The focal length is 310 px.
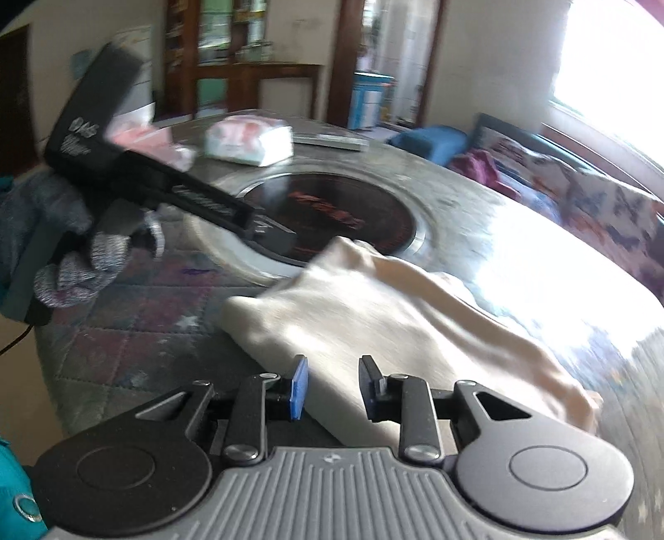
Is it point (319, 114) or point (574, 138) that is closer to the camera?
point (574, 138)

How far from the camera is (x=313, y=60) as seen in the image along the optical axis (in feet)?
6.630

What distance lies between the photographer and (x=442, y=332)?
21.2 cm

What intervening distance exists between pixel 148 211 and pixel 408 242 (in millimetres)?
263

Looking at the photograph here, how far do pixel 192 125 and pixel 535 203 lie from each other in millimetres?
1499

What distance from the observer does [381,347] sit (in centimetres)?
19.5

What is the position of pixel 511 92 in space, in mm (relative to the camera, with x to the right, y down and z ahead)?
(1088, -1189, 1360)

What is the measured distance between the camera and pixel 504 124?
1432 mm

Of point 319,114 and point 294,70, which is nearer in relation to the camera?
point 294,70

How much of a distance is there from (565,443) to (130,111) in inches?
24.54

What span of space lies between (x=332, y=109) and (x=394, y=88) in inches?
76.85

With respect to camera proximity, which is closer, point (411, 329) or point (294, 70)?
point (411, 329)

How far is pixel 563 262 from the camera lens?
0.361 m

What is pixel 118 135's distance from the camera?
386mm

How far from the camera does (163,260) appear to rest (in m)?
0.264

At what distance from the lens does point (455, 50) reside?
55.43 inches

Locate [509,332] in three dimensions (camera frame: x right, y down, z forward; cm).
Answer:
(13.7, 3.4, 20.8)
